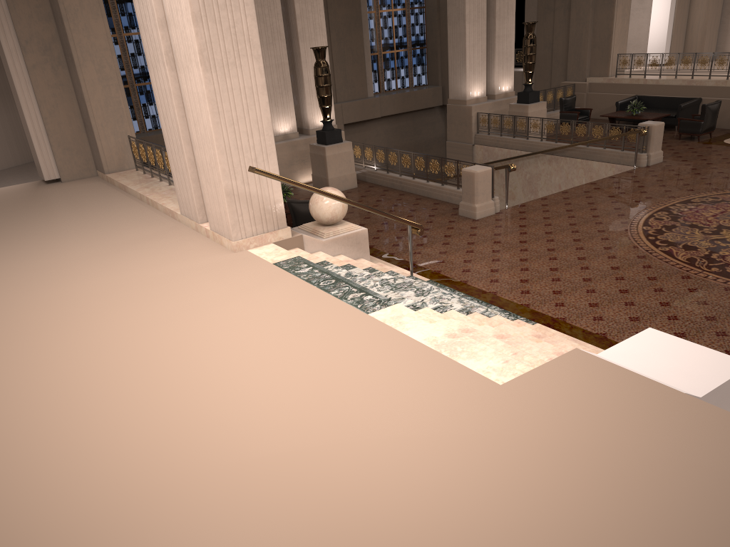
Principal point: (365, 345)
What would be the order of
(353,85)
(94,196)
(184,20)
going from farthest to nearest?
(353,85), (94,196), (184,20)

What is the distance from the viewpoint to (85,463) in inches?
150

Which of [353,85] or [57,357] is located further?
[353,85]

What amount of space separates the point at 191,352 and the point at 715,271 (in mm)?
6628

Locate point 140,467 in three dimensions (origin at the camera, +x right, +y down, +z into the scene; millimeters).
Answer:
(-1330, 725, 3727)

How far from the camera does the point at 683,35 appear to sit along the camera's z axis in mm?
20569

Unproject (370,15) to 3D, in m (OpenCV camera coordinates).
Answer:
(0.19, -11.60, 22.04)

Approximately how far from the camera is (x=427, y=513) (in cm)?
318

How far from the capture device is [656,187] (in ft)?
37.9

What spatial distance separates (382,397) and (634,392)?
5.27ft

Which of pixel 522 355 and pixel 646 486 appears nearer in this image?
pixel 646 486

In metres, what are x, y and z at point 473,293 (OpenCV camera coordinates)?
(1.38, -0.66, 7.97)

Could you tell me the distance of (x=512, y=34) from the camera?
16.6 m

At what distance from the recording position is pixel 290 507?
331 cm

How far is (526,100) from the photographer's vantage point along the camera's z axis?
15.8 m

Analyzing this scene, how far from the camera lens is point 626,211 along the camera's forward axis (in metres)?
10.4

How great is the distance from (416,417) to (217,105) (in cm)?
433

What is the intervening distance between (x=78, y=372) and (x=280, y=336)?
158 cm

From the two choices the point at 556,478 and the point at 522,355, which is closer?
the point at 556,478

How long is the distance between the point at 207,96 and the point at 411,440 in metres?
4.53

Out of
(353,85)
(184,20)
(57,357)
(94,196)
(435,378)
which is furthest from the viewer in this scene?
(353,85)

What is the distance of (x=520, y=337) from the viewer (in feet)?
18.4

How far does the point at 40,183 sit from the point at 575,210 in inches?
387
